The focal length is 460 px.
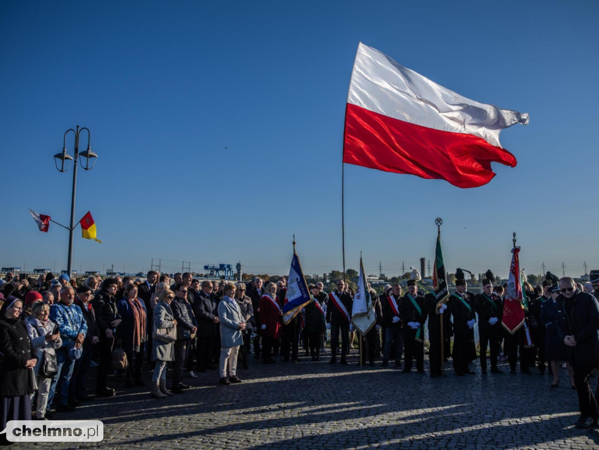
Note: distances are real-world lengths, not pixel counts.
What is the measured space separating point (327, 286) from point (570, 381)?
33.3 metres

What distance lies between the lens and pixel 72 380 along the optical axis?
8409mm

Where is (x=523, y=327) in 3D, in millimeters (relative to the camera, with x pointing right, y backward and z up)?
(5852, -11926, -2674)

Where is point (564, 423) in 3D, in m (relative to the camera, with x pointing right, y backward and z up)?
(4.18, -7.19, -3.13)

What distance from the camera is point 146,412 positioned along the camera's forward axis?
7991 mm

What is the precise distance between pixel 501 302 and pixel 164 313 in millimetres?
8688

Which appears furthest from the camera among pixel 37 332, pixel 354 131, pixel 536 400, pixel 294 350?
pixel 294 350

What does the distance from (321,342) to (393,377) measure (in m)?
5.74

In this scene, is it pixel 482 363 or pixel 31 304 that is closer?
pixel 31 304

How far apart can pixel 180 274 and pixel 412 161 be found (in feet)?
21.9

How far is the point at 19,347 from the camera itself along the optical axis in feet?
21.1

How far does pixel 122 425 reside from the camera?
23.6 feet

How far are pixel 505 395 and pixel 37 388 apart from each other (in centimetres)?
855

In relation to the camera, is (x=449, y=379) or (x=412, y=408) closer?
(x=412, y=408)

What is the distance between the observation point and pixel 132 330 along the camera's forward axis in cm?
979

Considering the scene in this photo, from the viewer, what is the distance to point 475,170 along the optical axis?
1118 centimetres

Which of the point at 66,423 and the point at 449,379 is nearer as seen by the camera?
the point at 66,423

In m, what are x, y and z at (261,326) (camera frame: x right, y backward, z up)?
(-1.11, -13.44, -2.96)

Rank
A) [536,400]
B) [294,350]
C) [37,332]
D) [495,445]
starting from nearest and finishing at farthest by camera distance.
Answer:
1. [495,445]
2. [37,332]
3. [536,400]
4. [294,350]

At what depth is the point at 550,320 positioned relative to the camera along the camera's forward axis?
10.1m

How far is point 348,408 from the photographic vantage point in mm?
8179

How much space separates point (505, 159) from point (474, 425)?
6.62m

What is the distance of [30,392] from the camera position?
259 inches
